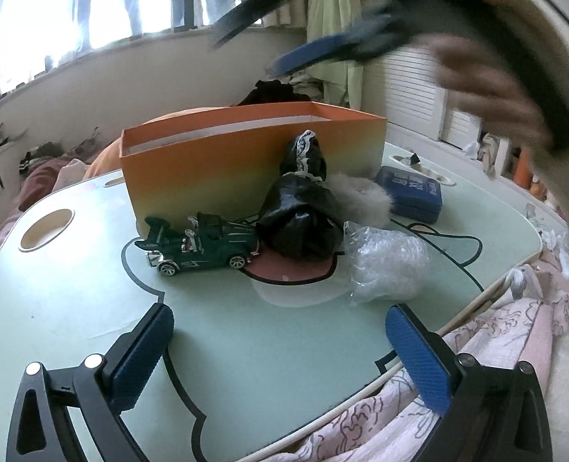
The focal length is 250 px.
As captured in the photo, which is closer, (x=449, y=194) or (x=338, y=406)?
(x=338, y=406)

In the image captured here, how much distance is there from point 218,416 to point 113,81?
1.574 meters

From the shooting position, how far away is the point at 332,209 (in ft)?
0.462

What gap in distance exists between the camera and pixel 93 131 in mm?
1060

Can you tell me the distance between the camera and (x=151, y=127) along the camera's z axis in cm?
21.6

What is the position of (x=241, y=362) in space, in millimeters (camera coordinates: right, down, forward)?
(-19, 58, 99)

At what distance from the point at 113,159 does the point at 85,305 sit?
287 mm

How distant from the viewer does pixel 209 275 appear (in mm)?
142

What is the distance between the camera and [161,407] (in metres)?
0.076

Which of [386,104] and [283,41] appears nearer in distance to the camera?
[386,104]

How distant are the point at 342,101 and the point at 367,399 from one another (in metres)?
1.348

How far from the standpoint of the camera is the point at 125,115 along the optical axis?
3.671 ft

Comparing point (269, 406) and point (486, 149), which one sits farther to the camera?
point (486, 149)

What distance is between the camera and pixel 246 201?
175 mm

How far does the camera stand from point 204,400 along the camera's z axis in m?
0.082

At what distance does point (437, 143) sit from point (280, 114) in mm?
903

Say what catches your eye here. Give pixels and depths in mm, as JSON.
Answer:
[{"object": "toy car", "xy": [196, 247], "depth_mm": 135}]

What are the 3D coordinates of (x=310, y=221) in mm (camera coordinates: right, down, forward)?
(14, -5, 134)
